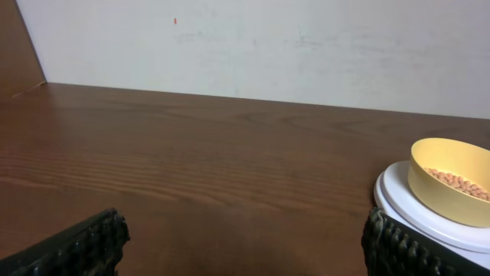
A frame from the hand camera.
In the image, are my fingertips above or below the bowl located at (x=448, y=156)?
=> Below.
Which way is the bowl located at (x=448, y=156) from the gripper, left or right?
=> Right.
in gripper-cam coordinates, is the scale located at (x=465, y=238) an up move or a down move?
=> Down.
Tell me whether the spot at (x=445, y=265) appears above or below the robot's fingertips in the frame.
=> Below.
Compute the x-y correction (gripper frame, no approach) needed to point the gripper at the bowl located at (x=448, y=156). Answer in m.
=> 0.263m to the right, 0.090m down.
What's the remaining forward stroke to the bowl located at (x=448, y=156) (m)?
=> 0.209m.
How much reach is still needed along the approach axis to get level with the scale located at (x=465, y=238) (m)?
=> 0.111m.
